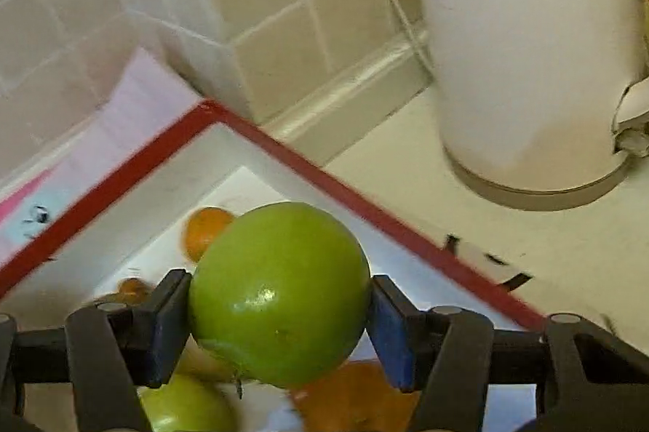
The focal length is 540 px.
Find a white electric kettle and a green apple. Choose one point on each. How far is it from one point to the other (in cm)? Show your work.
White electric kettle: pixel (535, 3), depth ≈ 25.2 cm
Green apple: pixel (280, 294), depth ≈ 11.6 cm
Offset across the image ≈ 17.0 cm
Depth offset = 25.2 − 11.6 = 13.6 cm
Straight-line distance = √(offset across the image² + depth offset²) = √(17.0² + 13.6²) = 21.8 cm
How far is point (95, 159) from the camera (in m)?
0.457
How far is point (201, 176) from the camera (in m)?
0.386
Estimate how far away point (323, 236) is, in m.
0.127
